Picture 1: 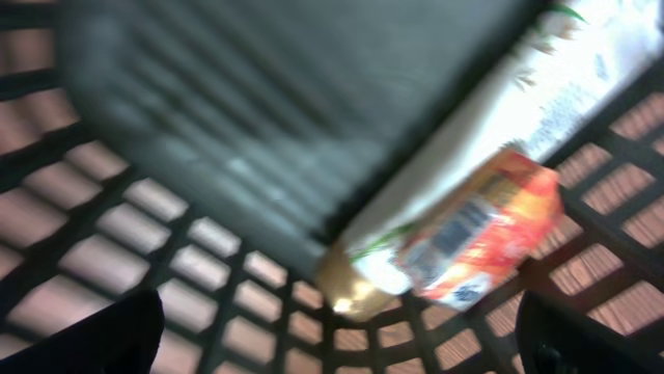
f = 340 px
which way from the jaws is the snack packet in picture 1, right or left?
right

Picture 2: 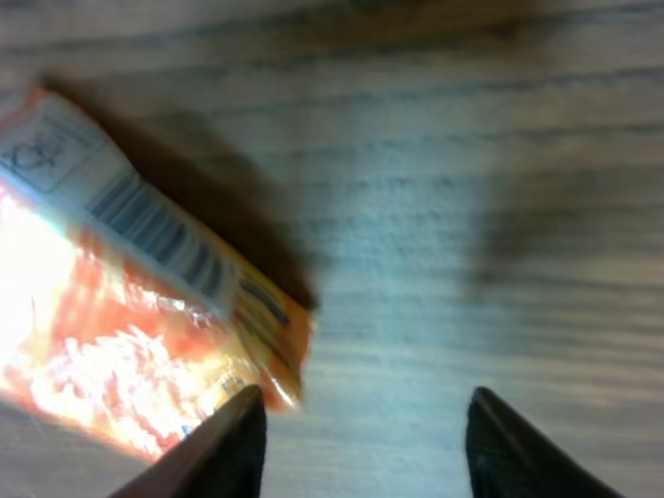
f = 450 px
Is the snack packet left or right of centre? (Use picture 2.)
left

